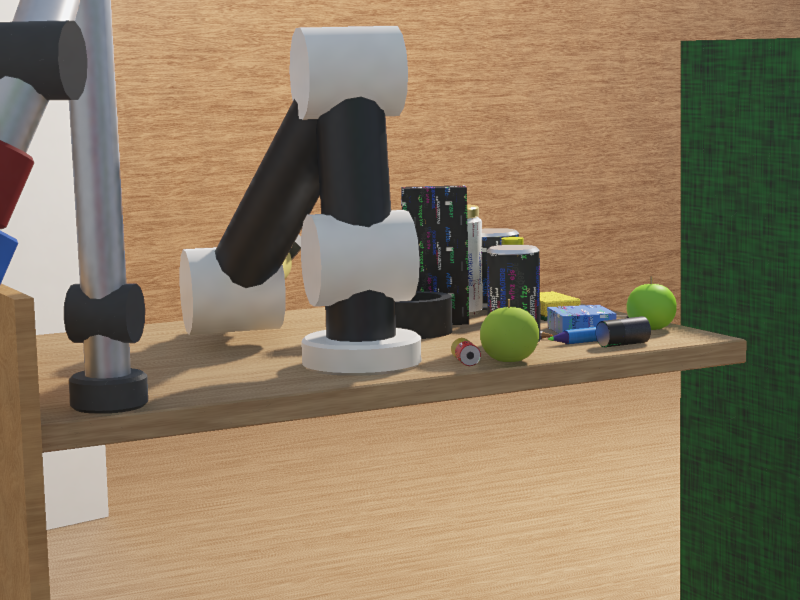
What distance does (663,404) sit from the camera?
17.034 ft

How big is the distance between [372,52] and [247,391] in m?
0.416

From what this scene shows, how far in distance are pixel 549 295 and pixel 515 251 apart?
11.37 inches

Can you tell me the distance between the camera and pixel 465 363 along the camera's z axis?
2002 millimetres

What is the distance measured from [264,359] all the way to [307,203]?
0.646 ft

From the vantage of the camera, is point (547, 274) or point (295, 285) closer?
point (295, 285)

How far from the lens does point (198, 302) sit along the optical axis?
2.103 m

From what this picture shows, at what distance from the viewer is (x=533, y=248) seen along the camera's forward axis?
2115 mm

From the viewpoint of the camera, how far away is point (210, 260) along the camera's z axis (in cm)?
212.0

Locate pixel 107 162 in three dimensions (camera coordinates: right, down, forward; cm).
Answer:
(-30.2, -14.2, 176.3)

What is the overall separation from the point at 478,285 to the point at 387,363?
446 mm

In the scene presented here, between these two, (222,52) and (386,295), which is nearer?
(386,295)

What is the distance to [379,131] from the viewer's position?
1.984 meters

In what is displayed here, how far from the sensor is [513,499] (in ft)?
13.594

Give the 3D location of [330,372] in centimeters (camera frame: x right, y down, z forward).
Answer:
(-8.0, 8.4, 196.8)

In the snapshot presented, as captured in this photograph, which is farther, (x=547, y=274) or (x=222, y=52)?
(x=547, y=274)

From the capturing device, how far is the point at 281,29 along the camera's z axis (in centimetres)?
515.0
